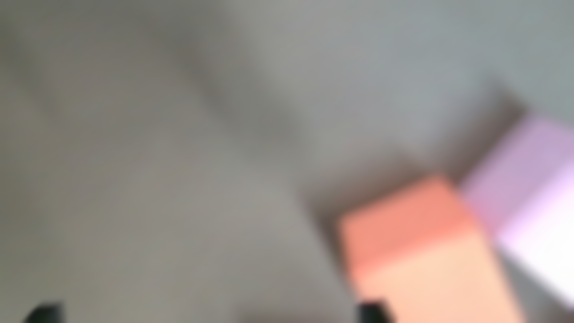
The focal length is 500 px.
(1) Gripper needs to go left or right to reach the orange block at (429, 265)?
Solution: The orange block at (429, 265) lies to the gripper's right.
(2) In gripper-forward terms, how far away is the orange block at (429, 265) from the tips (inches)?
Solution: Only counting the approach direction, the orange block at (429, 265) is forward of the fingertip plane by 2.3 in.
